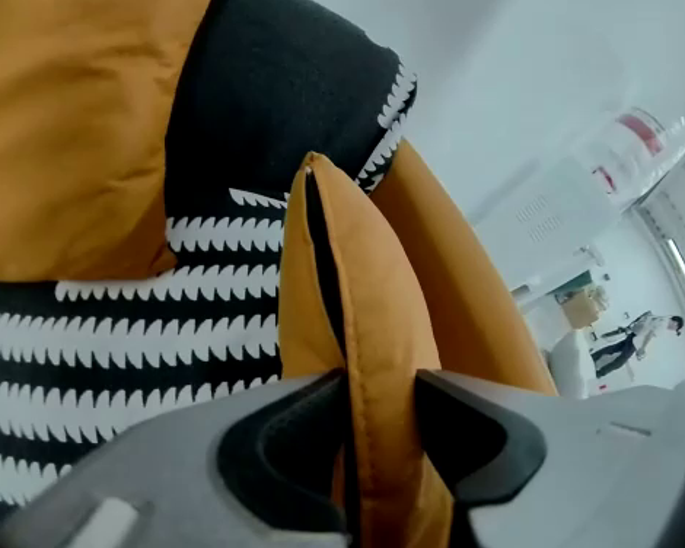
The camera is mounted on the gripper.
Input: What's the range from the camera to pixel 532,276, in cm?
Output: Approximately 59.0 cm
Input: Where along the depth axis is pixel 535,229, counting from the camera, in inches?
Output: Approximately 22.2 in
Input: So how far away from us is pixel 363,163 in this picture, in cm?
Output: Approximately 34.2 cm
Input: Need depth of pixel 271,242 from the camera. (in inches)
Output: Approximately 11.1 in
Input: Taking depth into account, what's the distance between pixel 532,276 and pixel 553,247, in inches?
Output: Approximately 4.9 in
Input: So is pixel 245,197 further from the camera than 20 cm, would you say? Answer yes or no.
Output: Yes
